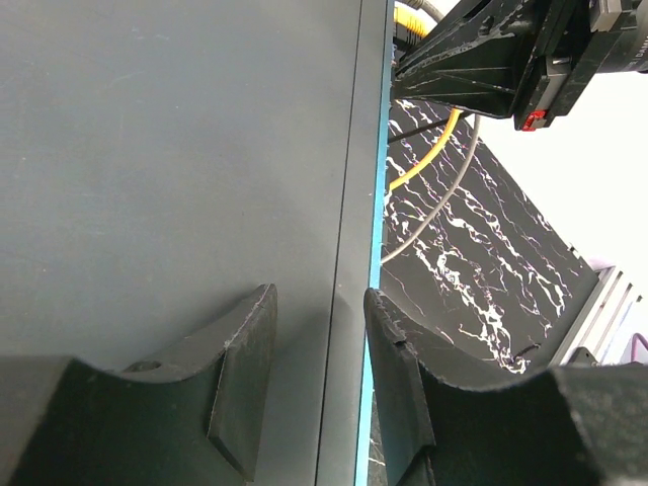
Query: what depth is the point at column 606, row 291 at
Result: 28.4 inches
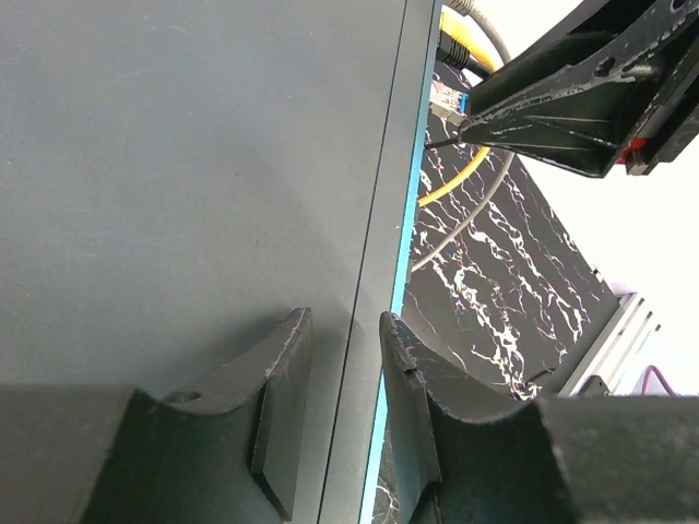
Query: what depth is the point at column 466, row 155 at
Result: 26.4 inches
